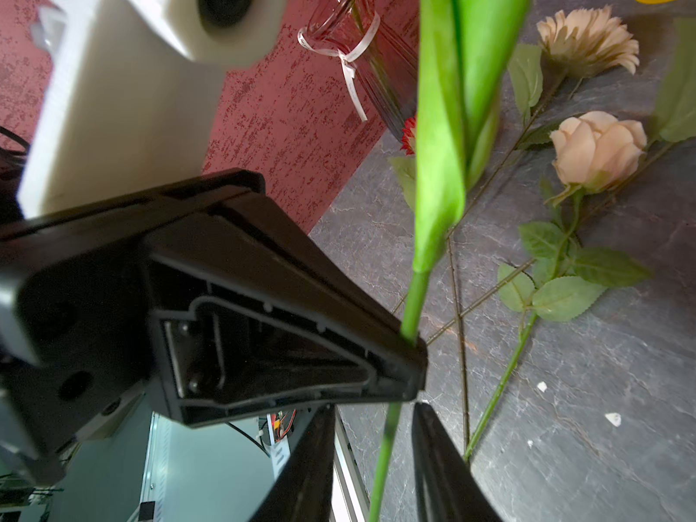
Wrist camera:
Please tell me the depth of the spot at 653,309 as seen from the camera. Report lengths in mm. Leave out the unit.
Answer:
207
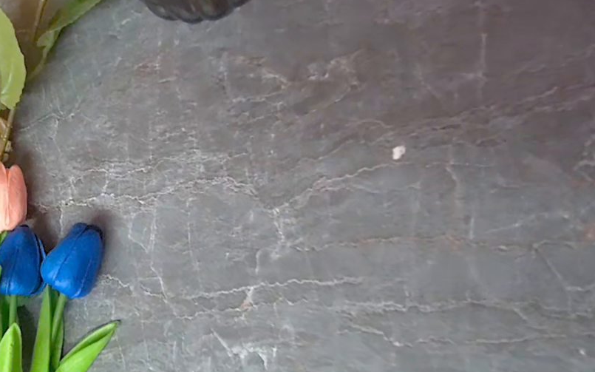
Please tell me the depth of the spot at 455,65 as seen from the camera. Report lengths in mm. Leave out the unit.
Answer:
298
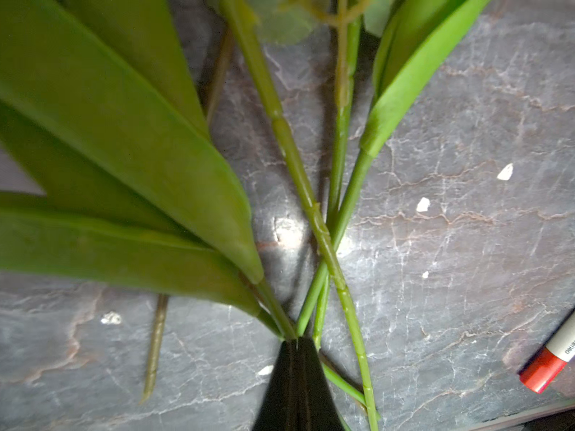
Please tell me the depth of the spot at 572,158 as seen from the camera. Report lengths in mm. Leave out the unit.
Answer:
125
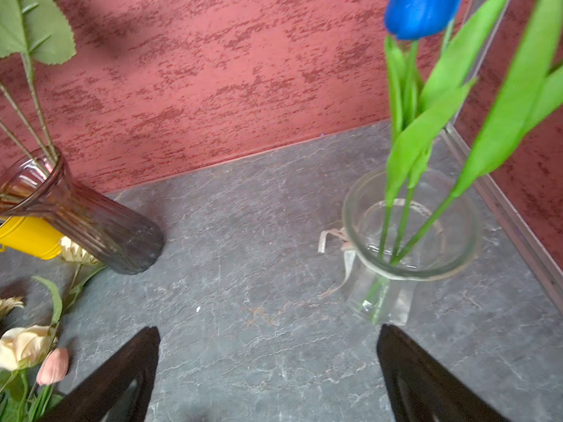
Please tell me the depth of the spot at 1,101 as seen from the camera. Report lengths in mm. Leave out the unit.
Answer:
367
